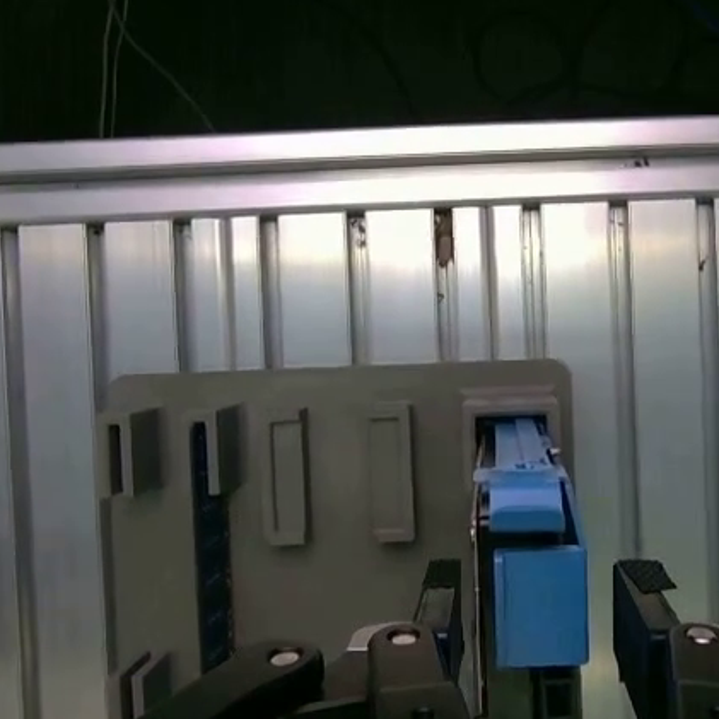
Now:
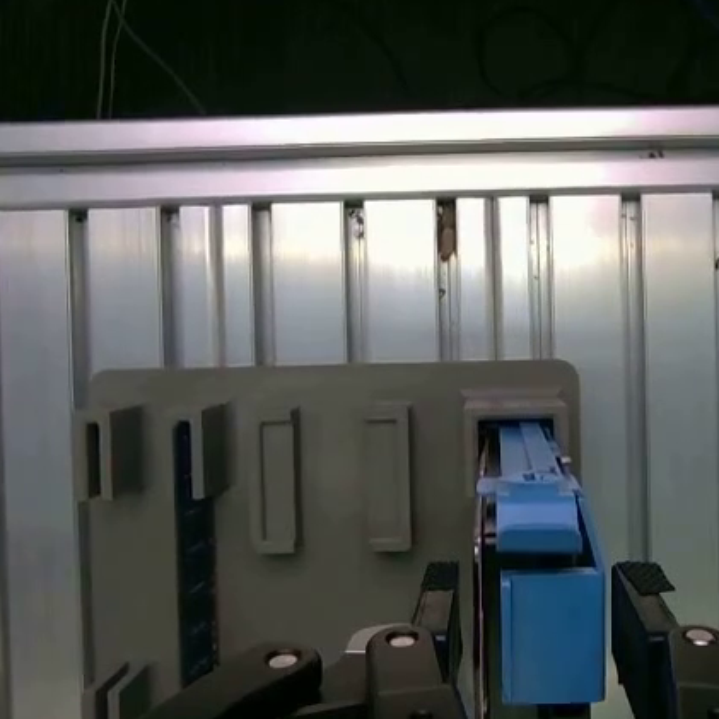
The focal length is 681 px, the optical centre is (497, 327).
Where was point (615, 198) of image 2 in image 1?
[603, 205]
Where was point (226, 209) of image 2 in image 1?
[235, 221]
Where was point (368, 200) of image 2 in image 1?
[369, 210]
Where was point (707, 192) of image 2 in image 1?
[691, 198]
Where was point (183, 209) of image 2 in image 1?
[195, 221]
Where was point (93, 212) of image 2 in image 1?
[109, 225]
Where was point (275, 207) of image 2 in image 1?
[282, 218]
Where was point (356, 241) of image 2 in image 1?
[358, 249]
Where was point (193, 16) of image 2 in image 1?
[193, 24]
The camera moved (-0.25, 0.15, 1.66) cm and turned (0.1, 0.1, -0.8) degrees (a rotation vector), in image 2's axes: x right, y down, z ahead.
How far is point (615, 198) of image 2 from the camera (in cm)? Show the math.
Same point in image 1: (603, 205)
Lens distortion: small
Without the rotation = (603, 205) rotated by (-0.1, -0.1, 0.8) degrees = (603, 208)
Disparity in x = 603 - 615 = -12 px
Pixels from centre = 603 - 497 = 106 px
Depth = (focal length * move right - pixels from centre * move ahead) / disparity = (681 * (-0.25) - 106 * 1.66) / (-12) = (-170.25 - 175.96) / (-12) = -346.21 / (-12) = 28.9 cm
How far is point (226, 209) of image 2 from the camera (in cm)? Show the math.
Same point in image 1: (235, 221)
Lens distortion: small
Without the rotation = (235, 221) rotated by (-0.1, -0.1, 0.8) degrees = (235, 218)
Disparity in x = 235 - 226 = 9 px, too small to triangulate
Depth ≈ 29.2 cm
